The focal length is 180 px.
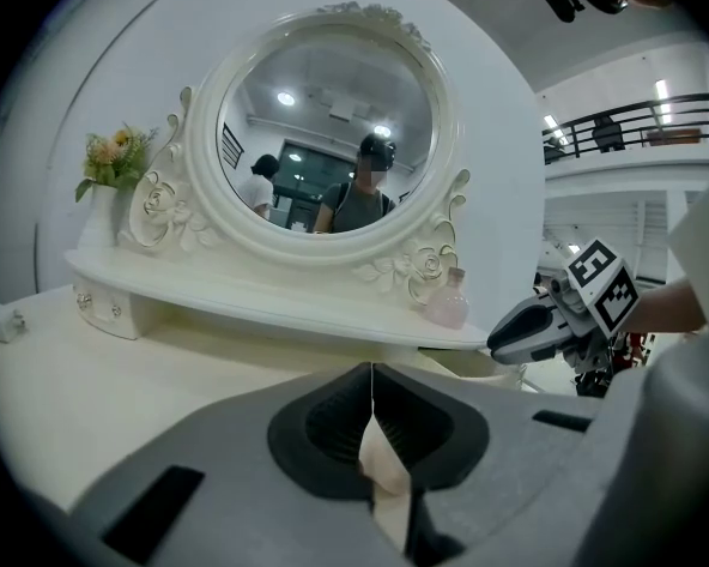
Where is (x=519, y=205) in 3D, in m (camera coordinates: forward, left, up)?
(0.422, -0.528, 0.250)

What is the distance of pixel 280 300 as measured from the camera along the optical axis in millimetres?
237

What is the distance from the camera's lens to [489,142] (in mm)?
353

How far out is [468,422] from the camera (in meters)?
0.044

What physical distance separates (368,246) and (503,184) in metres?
0.483

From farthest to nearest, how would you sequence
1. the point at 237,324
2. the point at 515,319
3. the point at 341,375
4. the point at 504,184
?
the point at 504,184, the point at 237,324, the point at 515,319, the point at 341,375

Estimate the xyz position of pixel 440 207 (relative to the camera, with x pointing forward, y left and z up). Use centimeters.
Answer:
(31.7, -16.8, 14.9)

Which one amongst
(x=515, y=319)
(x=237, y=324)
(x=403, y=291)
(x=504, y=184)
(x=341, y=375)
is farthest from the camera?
(x=504, y=184)

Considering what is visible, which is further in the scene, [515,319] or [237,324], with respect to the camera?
[237,324]

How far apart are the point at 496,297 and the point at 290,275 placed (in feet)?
1.830

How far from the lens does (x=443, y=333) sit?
248 millimetres

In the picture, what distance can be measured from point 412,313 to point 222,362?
1.033ft

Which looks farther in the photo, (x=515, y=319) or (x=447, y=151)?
(x=447, y=151)

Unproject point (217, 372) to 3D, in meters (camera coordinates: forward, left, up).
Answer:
(0.182, 0.168, -0.108)

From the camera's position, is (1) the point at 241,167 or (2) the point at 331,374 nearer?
(2) the point at 331,374

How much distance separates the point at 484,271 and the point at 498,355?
32.4cm

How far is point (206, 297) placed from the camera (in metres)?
0.169

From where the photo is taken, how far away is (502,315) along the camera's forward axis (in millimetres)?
478

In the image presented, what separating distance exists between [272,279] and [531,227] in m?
0.797

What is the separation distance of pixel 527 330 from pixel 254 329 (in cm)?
40.7

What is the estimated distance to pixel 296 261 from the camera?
0.277 metres

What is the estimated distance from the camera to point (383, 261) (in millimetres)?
319

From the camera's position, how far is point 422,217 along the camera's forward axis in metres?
0.303
